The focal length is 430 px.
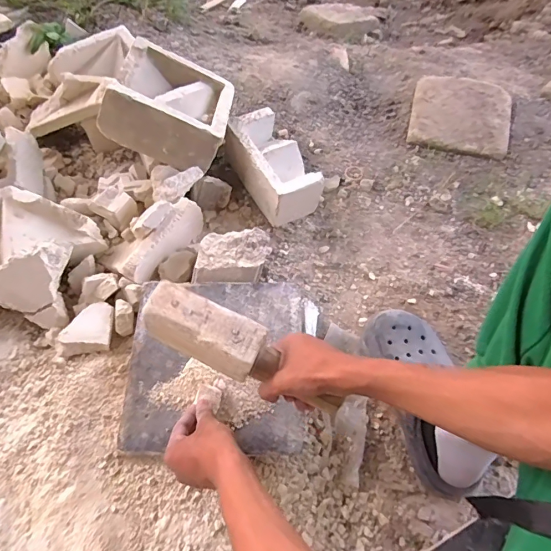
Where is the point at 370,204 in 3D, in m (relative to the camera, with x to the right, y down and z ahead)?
(0.185, -0.139, 0.839)

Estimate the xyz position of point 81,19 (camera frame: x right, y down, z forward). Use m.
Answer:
(-0.452, -0.598, 0.994)

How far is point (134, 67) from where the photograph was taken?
0.754 metres

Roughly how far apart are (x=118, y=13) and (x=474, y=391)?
3.686 ft

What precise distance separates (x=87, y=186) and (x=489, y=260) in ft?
2.528

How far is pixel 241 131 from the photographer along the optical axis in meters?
0.786

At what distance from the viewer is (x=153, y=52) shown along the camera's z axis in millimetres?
774

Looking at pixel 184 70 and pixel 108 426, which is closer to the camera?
pixel 108 426

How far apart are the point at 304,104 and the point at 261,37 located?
464mm

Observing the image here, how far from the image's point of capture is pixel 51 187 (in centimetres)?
80.1

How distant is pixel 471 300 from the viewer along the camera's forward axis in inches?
29.25

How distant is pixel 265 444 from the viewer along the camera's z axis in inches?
22.41

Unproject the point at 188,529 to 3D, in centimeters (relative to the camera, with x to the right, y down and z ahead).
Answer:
(-10.6, 31.0, 53.4)

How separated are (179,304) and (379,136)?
636mm

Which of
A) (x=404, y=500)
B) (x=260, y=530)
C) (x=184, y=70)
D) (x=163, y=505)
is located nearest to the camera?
(x=260, y=530)

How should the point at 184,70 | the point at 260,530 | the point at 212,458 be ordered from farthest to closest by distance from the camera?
the point at 184,70, the point at 212,458, the point at 260,530

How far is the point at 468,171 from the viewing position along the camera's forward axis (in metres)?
0.867

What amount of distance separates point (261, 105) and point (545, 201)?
24.02 inches

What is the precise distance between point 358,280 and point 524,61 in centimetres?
81.8

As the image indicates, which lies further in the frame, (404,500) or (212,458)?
(404,500)

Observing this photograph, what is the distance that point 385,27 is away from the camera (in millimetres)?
1402

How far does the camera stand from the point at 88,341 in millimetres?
634

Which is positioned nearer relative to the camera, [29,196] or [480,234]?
[29,196]
